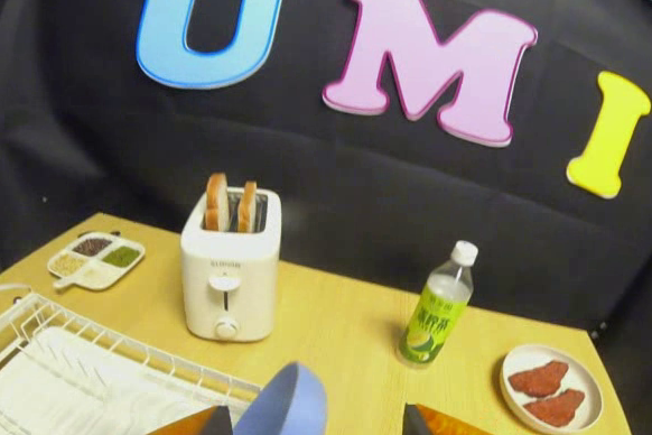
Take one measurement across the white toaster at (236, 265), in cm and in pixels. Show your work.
Real span ~ 11.5 cm
Edge pixels: (182, 265), (277, 265)
Span in the image = 277 - 182 = 95 px
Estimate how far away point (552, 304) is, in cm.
77.2
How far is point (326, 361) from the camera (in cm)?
49.0
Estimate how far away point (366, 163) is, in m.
0.629
